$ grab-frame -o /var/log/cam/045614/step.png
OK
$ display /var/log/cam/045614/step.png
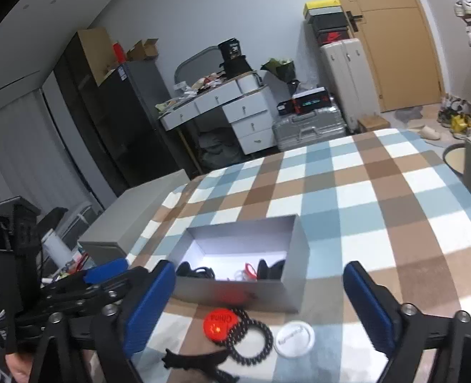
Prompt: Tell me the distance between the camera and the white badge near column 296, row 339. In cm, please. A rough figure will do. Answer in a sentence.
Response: Along the camera's viewing axis, the white badge near column 296, row 339 is 18 centimeters out.

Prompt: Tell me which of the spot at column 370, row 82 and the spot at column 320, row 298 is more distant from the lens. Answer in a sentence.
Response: Between the spot at column 370, row 82 and the spot at column 320, row 298, the object deeper in the scene is the spot at column 370, row 82.

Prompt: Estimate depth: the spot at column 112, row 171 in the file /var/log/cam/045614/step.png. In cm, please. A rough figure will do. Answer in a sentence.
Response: Relative to the camera, the spot at column 112, row 171 in the file /var/log/cam/045614/step.png sits at a depth of 255 centimeters.

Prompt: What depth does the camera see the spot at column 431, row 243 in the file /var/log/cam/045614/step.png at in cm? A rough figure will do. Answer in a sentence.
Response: From where the picture was taken, the spot at column 431, row 243 in the file /var/log/cam/045614/step.png is about 18 centimeters away.

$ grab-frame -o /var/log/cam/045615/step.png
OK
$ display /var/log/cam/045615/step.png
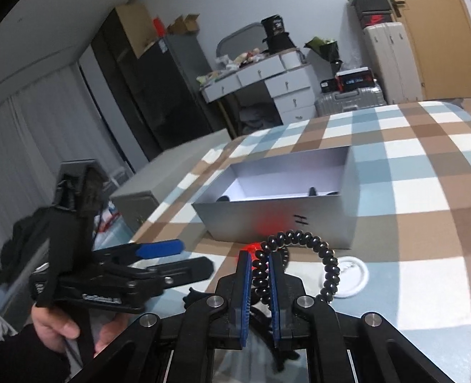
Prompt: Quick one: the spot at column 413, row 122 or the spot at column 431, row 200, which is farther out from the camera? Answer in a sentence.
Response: For the spot at column 431, row 200 versus the spot at column 413, row 122, the deeper object is the spot at column 413, row 122.

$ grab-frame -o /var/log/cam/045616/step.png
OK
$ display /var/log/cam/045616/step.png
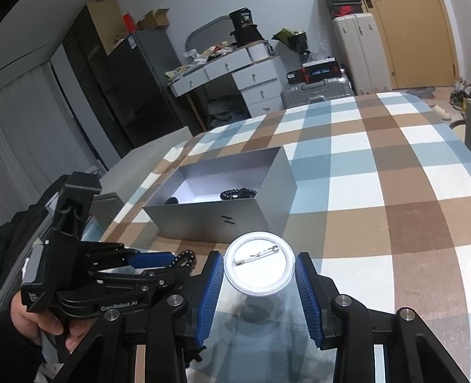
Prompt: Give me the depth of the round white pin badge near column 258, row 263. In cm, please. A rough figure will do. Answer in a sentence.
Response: The camera's distance to the round white pin badge near column 258, row 263 comes out to 12 centimeters.

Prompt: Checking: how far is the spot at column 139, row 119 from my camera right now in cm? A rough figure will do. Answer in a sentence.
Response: The camera sees the spot at column 139, row 119 at a depth of 220 centimeters.

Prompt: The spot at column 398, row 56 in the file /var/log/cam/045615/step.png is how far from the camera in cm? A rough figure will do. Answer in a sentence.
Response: The spot at column 398, row 56 in the file /var/log/cam/045615/step.png is at a depth of 96 centimeters.

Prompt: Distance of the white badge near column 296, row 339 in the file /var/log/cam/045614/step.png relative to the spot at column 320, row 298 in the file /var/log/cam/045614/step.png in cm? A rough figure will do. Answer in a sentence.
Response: Taking depth into account, the spot at column 320, row 298 in the file /var/log/cam/045614/step.png and the white badge near column 296, row 339 in the file /var/log/cam/045614/step.png are 6 centimeters apart.

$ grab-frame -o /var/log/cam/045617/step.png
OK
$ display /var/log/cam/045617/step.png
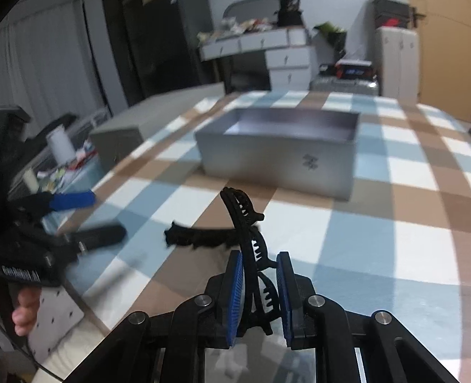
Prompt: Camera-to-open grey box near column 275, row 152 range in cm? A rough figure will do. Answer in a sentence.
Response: The depth of the open grey box near column 275, row 152 is 21 centimeters.

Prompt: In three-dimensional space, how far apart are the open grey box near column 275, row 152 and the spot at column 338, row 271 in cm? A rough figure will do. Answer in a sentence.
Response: From the open grey box near column 275, row 152 to the spot at column 338, row 271 it is 13 centimeters.

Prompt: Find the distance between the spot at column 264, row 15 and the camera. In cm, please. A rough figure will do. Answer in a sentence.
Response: Along the camera's viewing axis, the spot at column 264, row 15 is 157 centimeters out.

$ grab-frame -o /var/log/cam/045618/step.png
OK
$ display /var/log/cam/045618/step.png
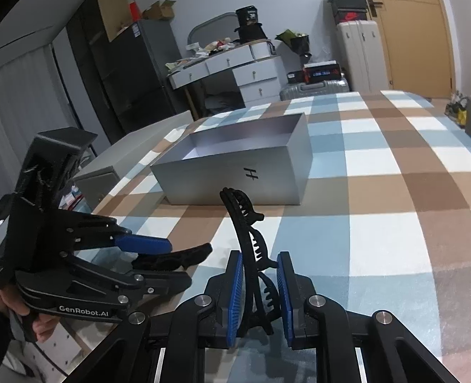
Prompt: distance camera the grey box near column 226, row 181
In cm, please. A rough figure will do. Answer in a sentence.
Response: The grey box near column 226, row 181 is at a depth of 23 centimeters.

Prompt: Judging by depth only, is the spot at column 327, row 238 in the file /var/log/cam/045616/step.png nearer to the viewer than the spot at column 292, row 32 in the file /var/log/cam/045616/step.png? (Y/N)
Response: Y

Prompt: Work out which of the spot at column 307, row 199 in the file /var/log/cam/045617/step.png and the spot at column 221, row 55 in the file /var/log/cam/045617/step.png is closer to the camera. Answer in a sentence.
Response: Looking at the spot at column 307, row 199 in the file /var/log/cam/045617/step.png and the spot at column 221, row 55 in the file /var/log/cam/045617/step.png, the camera sits closer to the spot at column 307, row 199 in the file /var/log/cam/045617/step.png.

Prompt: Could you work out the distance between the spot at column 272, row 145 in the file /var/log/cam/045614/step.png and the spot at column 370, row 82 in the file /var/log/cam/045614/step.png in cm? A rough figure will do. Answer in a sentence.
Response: Between the spot at column 272, row 145 in the file /var/log/cam/045614/step.png and the spot at column 370, row 82 in the file /var/log/cam/045614/step.png, the distance is 93 centimeters.

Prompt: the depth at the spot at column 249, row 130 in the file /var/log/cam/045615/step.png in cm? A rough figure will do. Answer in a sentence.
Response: From where the picture was taken, the spot at column 249, row 130 in the file /var/log/cam/045615/step.png is about 205 centimeters away.

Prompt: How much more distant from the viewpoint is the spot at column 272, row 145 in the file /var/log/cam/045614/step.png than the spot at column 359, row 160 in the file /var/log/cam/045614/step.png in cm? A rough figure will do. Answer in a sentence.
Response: The depth of the spot at column 272, row 145 in the file /var/log/cam/045614/step.png minus the depth of the spot at column 359, row 160 in the file /var/log/cam/045614/step.png comes out to 135 centimeters.

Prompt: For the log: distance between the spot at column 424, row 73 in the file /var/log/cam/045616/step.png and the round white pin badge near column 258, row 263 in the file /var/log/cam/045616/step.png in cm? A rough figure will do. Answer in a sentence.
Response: The distance of the spot at column 424, row 73 in the file /var/log/cam/045616/step.png from the round white pin badge near column 258, row 263 in the file /var/log/cam/045616/step.png is about 236 centimeters.

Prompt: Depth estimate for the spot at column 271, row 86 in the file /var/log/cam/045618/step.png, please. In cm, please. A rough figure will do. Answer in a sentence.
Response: The camera is separated from the spot at column 271, row 86 in the file /var/log/cam/045618/step.png by 159 centimeters.

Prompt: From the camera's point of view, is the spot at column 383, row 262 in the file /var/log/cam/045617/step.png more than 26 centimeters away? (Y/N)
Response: N

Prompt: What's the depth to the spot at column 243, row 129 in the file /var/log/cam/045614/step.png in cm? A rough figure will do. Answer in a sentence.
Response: From the lens, the spot at column 243, row 129 in the file /var/log/cam/045614/step.png is about 176 centimeters away.

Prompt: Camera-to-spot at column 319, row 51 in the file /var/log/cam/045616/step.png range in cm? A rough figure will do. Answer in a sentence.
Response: The z-distance from the camera to the spot at column 319, row 51 in the file /var/log/cam/045616/step.png is 134 centimeters.

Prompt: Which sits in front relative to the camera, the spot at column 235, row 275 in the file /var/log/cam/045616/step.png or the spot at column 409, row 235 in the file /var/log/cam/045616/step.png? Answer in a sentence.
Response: Between the spot at column 235, row 275 in the file /var/log/cam/045616/step.png and the spot at column 409, row 235 in the file /var/log/cam/045616/step.png, the one that comes first in depth is the spot at column 235, row 275 in the file /var/log/cam/045616/step.png.

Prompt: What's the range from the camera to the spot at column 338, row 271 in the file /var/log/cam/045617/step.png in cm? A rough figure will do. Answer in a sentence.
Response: The estimated depth of the spot at column 338, row 271 in the file /var/log/cam/045617/step.png from the camera is 14 centimeters.

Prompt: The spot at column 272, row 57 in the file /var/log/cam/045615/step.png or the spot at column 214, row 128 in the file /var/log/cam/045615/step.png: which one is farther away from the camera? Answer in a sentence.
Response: When the spot at column 272, row 57 in the file /var/log/cam/045615/step.png and the spot at column 214, row 128 in the file /var/log/cam/045615/step.png are compared by camera distance, the farther is the spot at column 214, row 128 in the file /var/log/cam/045615/step.png.

